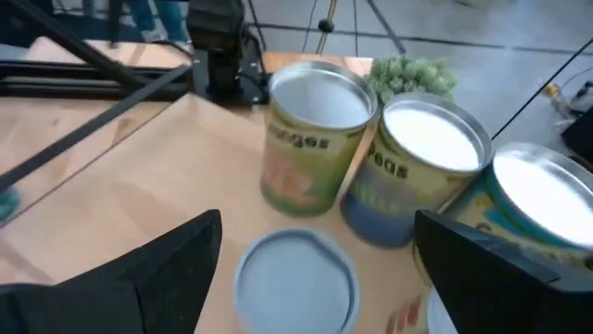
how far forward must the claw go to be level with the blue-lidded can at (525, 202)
About 4.1 centimetres.
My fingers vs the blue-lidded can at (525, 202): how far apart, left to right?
Right 10.8 centimetres.
